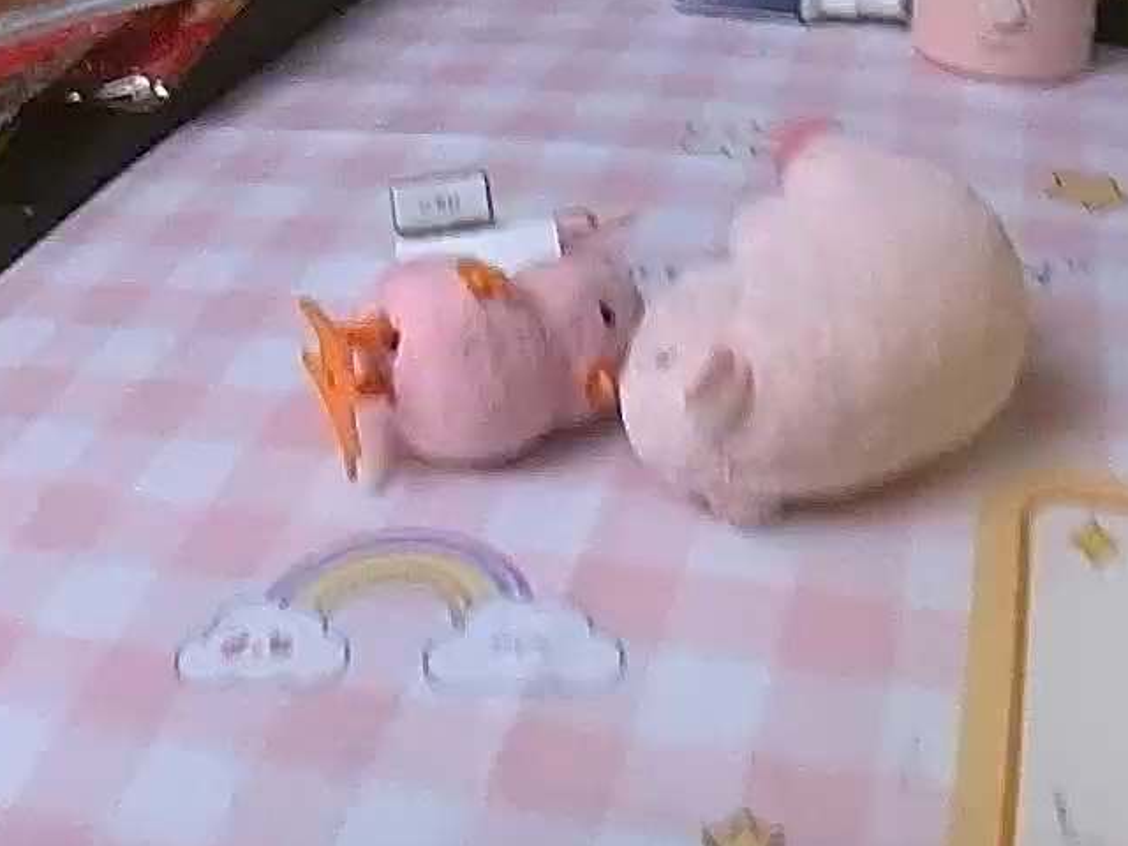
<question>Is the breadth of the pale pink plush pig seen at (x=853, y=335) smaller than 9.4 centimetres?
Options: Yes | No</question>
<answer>Yes</answer>
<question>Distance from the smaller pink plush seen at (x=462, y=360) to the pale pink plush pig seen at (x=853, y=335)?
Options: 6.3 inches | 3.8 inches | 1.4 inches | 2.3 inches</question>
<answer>3.8 inches</answer>
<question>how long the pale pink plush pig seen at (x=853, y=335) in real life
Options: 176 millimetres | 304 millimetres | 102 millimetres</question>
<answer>102 millimetres</answer>
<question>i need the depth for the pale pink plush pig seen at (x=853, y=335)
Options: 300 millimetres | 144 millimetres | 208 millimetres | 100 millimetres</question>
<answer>300 millimetres</answer>
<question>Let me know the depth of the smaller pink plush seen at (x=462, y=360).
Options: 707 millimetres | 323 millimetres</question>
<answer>323 millimetres</answer>
